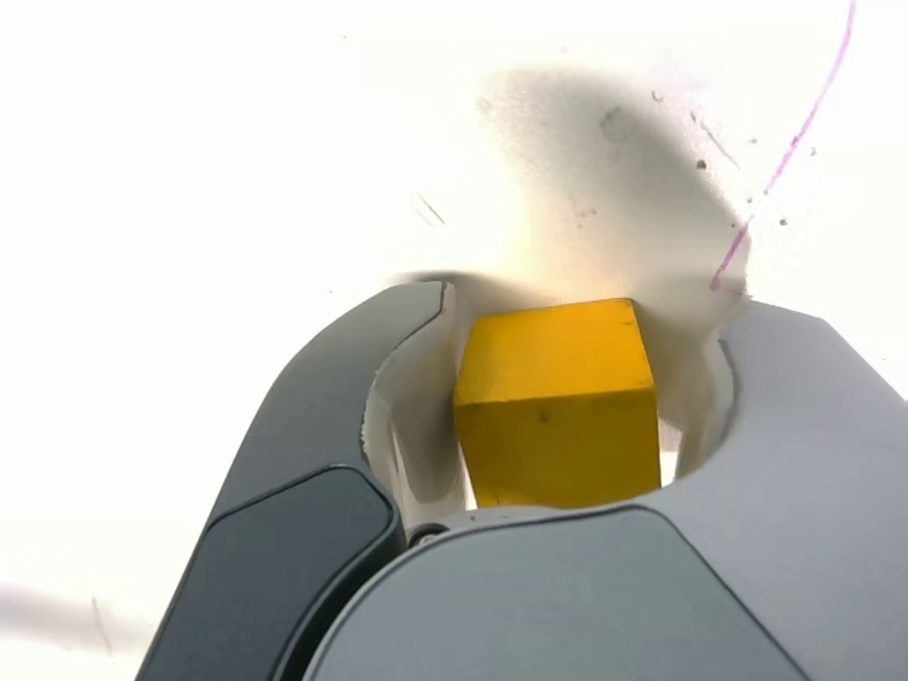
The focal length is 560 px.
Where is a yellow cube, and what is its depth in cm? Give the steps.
Pixel: (559, 405)
Edges: (454, 419), (655, 396)
Span in the image = sqrt((655 - 454)^2 + (419 - 396)^2) = 202 px
Real span ≈ 3.8 cm
Depth = focal length * real span / span in the image = 560 * 3.8 / 202 = 10.5 cm
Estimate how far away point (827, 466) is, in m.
0.062
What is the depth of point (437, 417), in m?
0.110
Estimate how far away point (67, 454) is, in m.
0.198
